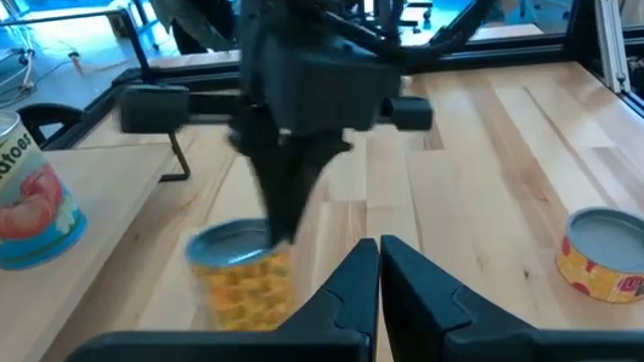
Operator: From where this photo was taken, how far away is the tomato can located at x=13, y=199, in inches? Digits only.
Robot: 10.9
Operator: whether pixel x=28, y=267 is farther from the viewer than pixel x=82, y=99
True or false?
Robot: False.
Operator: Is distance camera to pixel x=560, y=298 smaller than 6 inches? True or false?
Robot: False.
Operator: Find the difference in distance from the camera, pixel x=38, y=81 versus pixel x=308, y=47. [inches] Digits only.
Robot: 118.2
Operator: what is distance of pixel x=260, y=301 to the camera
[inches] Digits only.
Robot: 9.3
